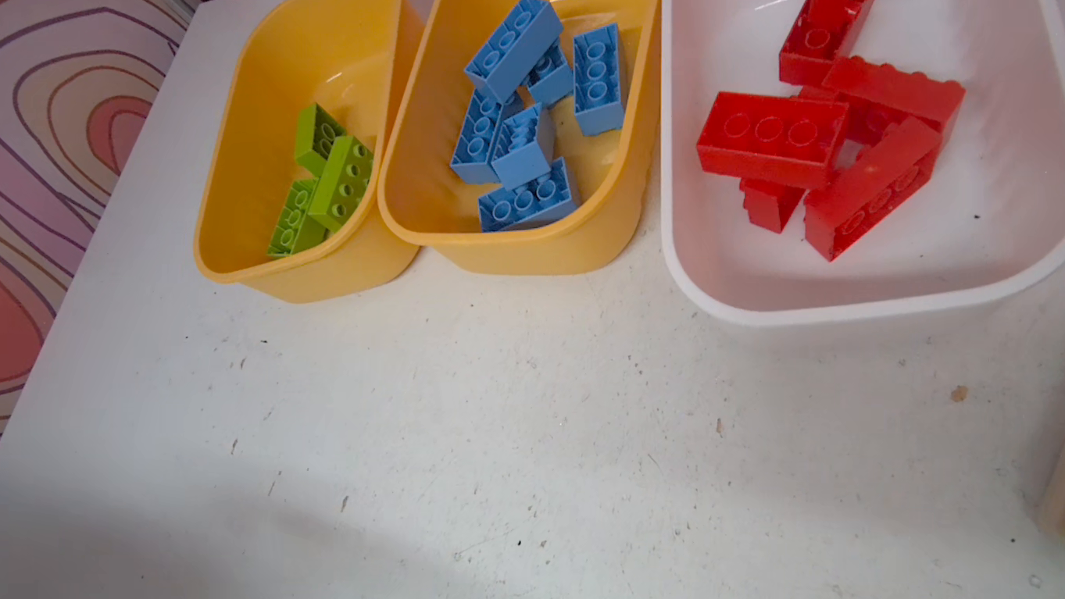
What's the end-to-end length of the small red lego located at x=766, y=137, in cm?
6.7
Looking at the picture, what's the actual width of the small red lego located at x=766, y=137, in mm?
38
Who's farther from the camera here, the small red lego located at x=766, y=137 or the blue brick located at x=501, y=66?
blue brick
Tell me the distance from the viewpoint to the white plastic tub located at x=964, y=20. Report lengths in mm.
282
